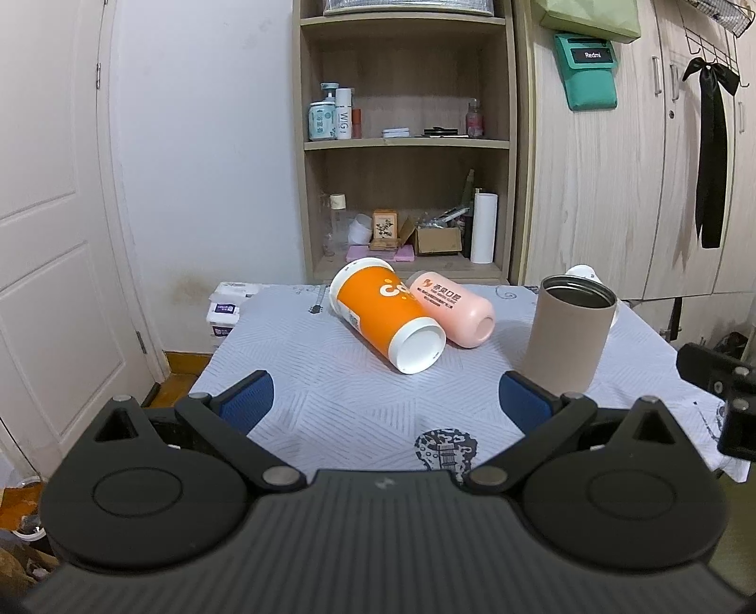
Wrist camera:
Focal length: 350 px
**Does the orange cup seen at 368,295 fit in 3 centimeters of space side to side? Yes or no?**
No

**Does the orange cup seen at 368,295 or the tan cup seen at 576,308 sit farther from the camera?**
The orange cup

